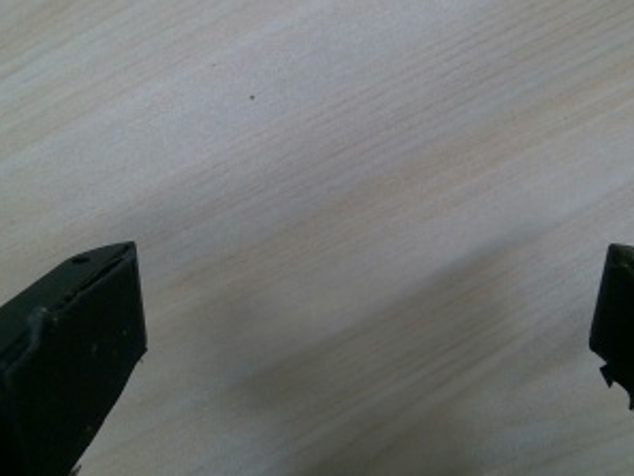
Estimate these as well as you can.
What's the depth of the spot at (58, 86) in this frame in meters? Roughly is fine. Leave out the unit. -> 0.13
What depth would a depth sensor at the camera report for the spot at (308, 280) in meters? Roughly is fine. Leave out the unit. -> 0.12
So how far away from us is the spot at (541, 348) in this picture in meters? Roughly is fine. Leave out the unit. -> 0.12
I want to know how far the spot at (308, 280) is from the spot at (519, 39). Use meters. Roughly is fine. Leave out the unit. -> 0.08
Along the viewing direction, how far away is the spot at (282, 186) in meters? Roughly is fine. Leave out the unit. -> 0.12
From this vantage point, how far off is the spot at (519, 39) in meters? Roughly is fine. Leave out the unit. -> 0.12
